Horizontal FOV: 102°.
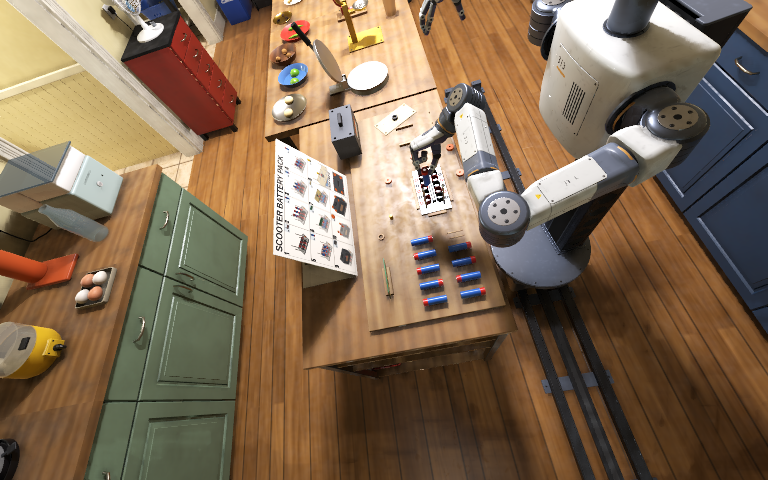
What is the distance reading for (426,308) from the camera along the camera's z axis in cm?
92.3

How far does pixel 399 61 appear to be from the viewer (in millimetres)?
1470

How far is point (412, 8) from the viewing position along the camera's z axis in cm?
314.5

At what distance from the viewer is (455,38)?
279.4 cm

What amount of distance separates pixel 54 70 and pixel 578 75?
127.19 inches

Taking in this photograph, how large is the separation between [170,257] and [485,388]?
1.66 metres

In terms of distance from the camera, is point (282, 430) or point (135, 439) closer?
point (135, 439)

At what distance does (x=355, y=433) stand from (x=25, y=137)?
11.528 ft

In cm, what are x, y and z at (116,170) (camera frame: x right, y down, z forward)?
(-258.8, -67.2, 304.1)

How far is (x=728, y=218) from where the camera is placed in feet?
4.58

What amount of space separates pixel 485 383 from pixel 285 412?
1079 mm

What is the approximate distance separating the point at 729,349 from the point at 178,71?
367.4 cm

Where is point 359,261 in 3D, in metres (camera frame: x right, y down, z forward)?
(-0.082, 0.072, 1.054)

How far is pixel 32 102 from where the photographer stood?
236.0cm

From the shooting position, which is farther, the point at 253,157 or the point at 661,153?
the point at 253,157

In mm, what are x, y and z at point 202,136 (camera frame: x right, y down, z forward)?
(-1667, -951, 2887)

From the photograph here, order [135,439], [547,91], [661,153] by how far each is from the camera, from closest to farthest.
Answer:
[661,153]
[547,91]
[135,439]

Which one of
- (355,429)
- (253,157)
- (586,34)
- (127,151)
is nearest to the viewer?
(586,34)

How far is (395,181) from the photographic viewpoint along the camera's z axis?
1.15 meters

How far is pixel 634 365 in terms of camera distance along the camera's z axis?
1.47 meters

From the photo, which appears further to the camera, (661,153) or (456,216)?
(456,216)

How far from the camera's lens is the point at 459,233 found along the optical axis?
1.01 meters

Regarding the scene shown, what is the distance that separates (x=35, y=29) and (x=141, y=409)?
2.47 m
